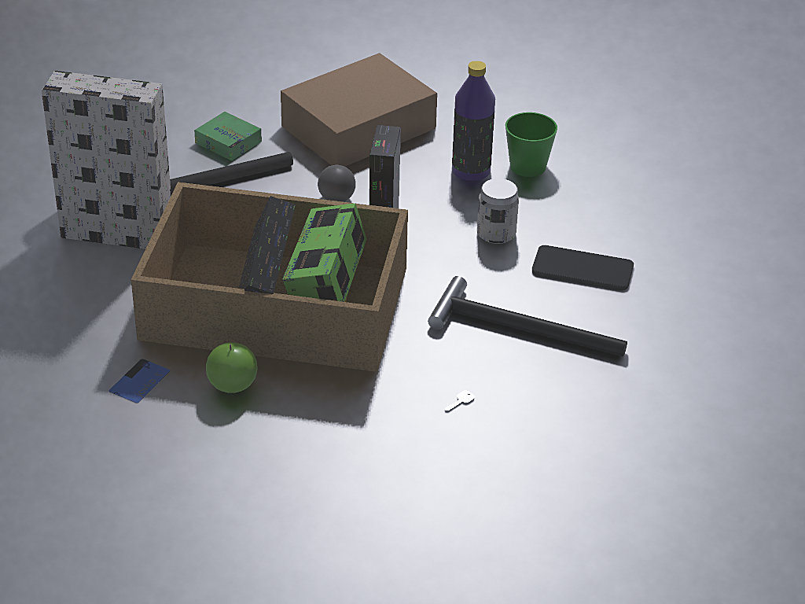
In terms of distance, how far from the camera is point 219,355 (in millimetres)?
2522

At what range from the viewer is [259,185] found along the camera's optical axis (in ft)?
9.759

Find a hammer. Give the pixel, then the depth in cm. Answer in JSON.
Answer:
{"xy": [517, 321], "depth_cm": 267.0}

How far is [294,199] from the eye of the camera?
8.990ft

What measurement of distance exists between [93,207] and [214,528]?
27.18 inches

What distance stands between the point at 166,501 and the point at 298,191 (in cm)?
76.2

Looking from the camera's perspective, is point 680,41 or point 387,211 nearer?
point 387,211

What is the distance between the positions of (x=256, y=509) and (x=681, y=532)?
0.591m

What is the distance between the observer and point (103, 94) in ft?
8.708

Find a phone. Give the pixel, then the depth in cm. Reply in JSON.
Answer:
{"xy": [582, 267], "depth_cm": 279.9}

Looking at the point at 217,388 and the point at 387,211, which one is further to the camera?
the point at 387,211

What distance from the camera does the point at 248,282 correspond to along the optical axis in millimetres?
2546

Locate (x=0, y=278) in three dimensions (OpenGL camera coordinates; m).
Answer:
(-0.651, 0.038, -2.758)

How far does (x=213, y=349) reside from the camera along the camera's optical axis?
8.635 feet

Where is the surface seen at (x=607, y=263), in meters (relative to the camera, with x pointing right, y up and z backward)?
(0.338, 0.064, -2.811)

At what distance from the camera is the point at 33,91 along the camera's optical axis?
319.2 cm

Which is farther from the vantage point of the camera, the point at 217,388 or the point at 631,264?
the point at 631,264

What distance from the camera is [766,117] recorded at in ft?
10.423

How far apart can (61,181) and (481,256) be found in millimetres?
698
